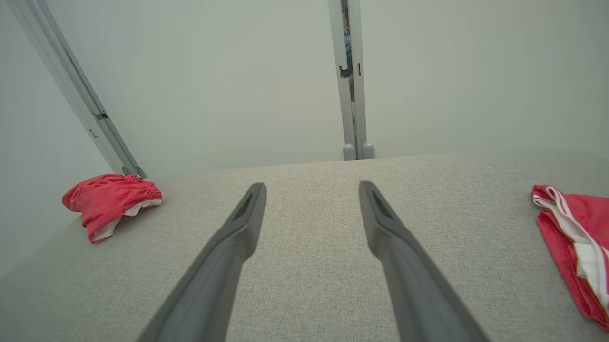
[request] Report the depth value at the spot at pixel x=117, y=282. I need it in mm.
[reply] 312
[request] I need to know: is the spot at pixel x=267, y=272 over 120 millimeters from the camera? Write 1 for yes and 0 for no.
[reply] 1
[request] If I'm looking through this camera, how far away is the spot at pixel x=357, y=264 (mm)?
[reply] 266
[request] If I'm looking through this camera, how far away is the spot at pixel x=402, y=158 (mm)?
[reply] 462
